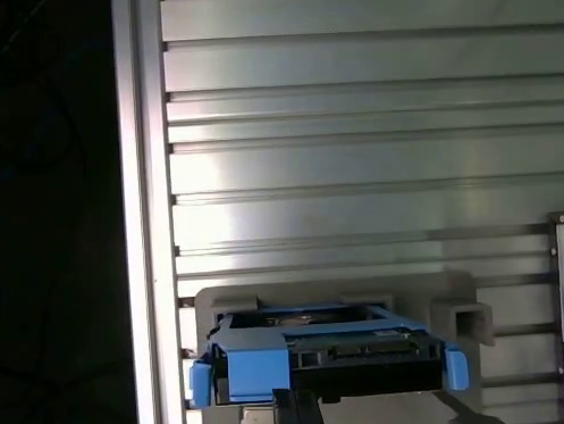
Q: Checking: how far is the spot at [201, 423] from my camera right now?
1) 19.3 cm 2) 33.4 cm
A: 2) 33.4 cm
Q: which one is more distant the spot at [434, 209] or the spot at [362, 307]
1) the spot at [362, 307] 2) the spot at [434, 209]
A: 2) the spot at [434, 209]
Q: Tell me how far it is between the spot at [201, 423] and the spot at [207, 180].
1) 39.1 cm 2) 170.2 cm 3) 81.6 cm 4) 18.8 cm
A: 4) 18.8 cm
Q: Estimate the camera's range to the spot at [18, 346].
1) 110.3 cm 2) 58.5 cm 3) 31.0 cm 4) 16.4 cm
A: 1) 110.3 cm
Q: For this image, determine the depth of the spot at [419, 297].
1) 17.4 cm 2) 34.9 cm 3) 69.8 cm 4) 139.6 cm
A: 2) 34.9 cm
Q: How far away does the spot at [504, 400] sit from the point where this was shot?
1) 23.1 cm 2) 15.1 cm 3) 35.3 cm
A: 3) 35.3 cm
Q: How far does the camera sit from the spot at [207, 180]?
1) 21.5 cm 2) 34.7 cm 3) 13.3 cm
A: 2) 34.7 cm
